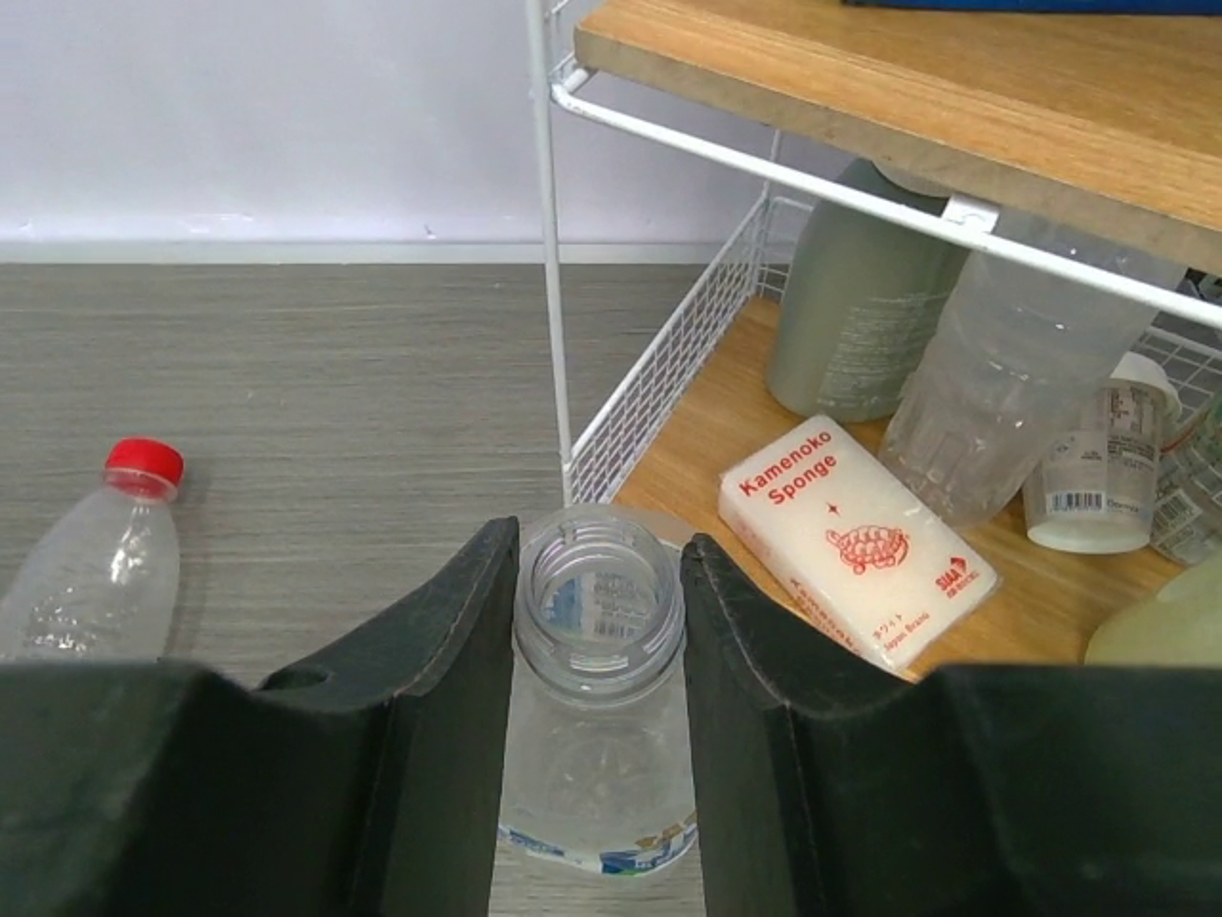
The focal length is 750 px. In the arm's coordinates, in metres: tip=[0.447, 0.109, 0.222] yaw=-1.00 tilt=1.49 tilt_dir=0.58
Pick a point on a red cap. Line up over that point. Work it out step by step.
Red cap: pixel (149, 457)
Spot straight below the gripper: (599, 548)
Error right in the picture ≈ -0.223 m
Error up in the picture ≈ 0.130 m
Picture right, in the arm's axes = (cos(yaw), sin(yaw)) = (cos(-1.00), sin(-1.00)) = (0.540, -0.841)
Picture up, in the arm's axes = (-sin(yaw), cos(yaw)) = (0.841, 0.540)
Move = error right × picture right + error up × picture up = -0.223 × (0.540, -0.841) + 0.130 × (0.841, 0.540) = (-0.011, 0.258) m
New position = tip + move = (0.447, 0.109) + (-0.011, 0.258) = (0.436, 0.367) m
Distance to move = √((-0.011)² + 0.258²) = 0.258 m
Lined up to begin with (within 0.02 m)? 0.258 ≥ 0.02, so no
